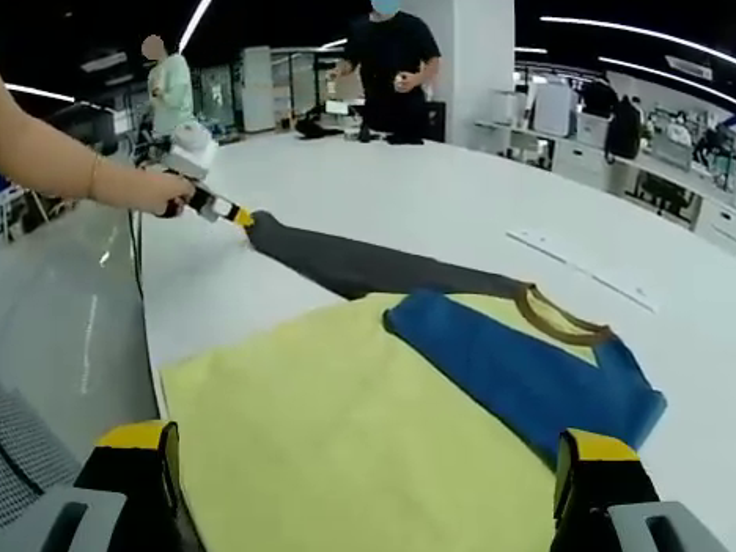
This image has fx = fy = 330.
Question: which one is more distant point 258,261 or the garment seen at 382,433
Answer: point 258,261

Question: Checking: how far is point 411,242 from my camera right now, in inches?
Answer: about 20.8 inches

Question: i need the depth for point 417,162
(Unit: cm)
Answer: about 101.6 centimeters

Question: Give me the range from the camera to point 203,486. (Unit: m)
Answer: about 0.193 meters

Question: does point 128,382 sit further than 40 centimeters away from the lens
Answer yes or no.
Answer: no

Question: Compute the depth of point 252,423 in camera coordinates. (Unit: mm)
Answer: about 248 millimeters

